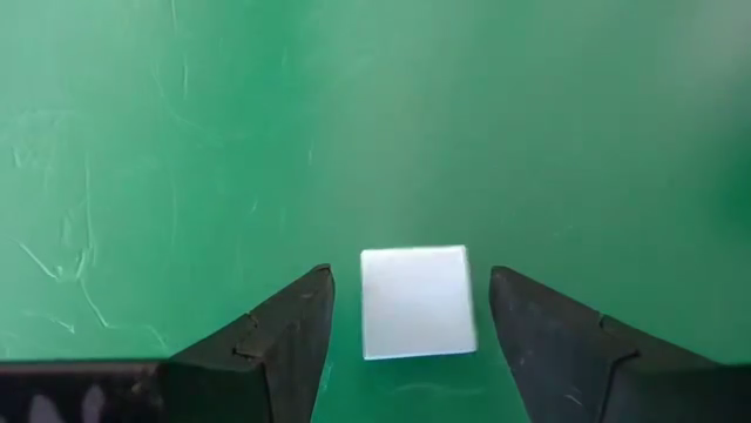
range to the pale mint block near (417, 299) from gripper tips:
0.6 cm
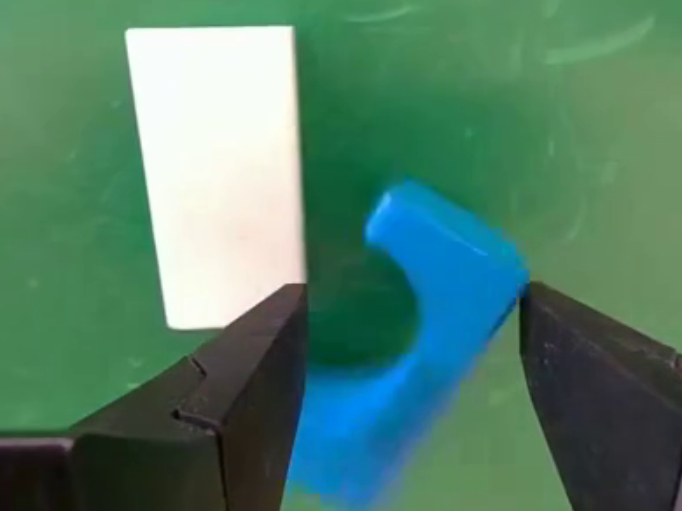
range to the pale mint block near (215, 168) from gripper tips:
4.9 cm
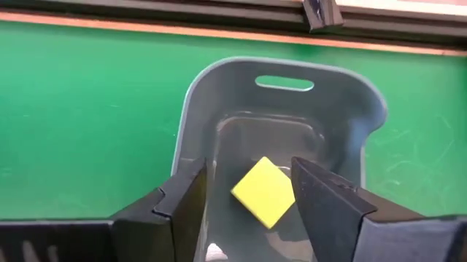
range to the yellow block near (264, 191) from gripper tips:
4.1 cm
